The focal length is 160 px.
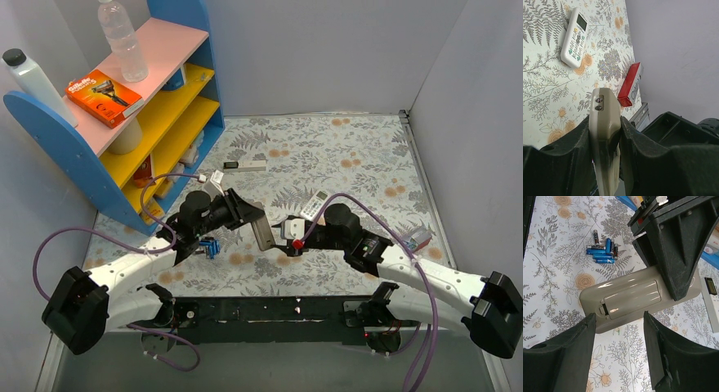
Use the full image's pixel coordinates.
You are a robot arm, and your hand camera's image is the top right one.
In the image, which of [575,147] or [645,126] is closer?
[575,147]

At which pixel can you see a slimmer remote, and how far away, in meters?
(575, 37), 0.325 meters

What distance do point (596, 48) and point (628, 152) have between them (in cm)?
39.8

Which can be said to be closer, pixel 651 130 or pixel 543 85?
pixel 651 130

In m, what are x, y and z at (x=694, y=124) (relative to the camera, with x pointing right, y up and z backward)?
(0.095, -0.034, -0.212)

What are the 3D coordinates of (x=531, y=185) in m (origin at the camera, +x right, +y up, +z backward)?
(-0.020, -0.020, -0.034)

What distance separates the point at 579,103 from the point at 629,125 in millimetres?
261

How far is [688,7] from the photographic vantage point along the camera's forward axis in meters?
0.601

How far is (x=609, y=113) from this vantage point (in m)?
0.110

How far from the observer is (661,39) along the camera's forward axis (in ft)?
2.203

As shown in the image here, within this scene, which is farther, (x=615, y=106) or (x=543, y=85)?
(x=543, y=85)

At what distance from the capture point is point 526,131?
0.785ft

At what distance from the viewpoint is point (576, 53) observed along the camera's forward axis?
323mm

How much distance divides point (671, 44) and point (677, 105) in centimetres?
26.4

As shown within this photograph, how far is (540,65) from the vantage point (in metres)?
0.269

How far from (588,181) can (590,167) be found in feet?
0.041

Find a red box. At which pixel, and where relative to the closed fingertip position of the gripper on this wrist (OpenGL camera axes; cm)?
[630, 84], offset (4.3, 6.4, -39.6)

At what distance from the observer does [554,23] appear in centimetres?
30.2

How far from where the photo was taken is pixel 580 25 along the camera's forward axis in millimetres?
340
